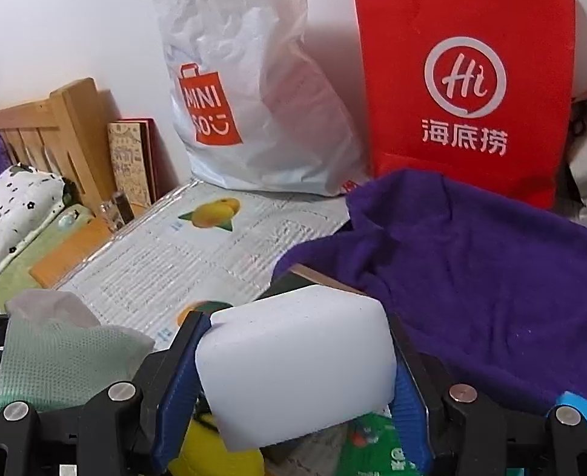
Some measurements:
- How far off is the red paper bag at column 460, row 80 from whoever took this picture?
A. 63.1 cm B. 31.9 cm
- B. 31.9 cm
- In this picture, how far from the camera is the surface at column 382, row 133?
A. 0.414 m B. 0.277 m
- A. 0.414 m
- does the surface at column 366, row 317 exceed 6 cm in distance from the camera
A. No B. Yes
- B. Yes
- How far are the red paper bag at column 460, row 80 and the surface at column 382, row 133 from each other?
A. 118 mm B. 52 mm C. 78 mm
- A. 118 mm
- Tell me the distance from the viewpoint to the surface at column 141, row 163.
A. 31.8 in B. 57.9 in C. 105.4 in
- A. 31.8 in
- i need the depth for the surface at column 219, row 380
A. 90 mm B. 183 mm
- A. 90 mm
